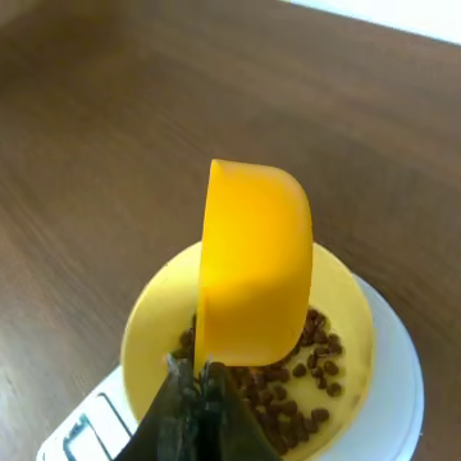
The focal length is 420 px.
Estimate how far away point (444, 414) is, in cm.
22.3
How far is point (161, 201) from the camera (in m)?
0.380
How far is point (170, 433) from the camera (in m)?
0.062
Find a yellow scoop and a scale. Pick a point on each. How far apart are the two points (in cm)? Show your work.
Yellow scoop: pixel (255, 258), depth ≈ 10.6 cm
Scale: pixel (90, 437), depth ≈ 25.3 cm
Difference across the image ≈ 14.6 cm
Depth difference = 25.3 - 10.6 = 14.7 cm
Straight-line distance = √(difference across the image² + depth difference²) = √(14.6² + 14.7²) = 20.7 cm
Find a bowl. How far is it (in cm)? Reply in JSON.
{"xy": [159, 322], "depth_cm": 22.9}
